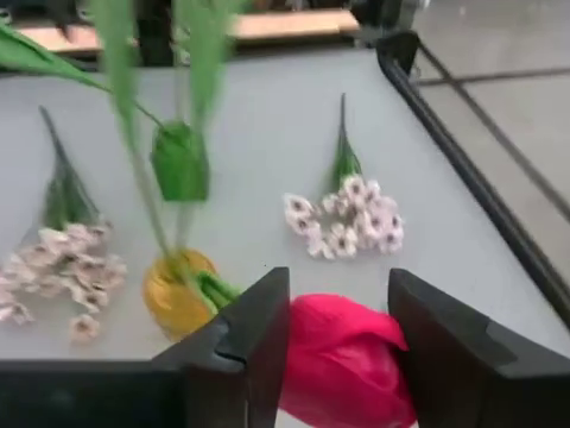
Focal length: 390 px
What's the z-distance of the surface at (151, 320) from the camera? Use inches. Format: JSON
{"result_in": 14.4}
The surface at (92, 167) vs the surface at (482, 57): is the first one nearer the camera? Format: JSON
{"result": true}
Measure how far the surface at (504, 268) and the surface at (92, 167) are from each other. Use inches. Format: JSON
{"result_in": 19.6}
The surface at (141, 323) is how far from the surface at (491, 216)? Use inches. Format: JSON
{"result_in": 15.9}
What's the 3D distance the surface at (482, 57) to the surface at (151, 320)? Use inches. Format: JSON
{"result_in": 104.9}
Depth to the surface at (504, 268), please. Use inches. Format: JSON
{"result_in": 16.1}
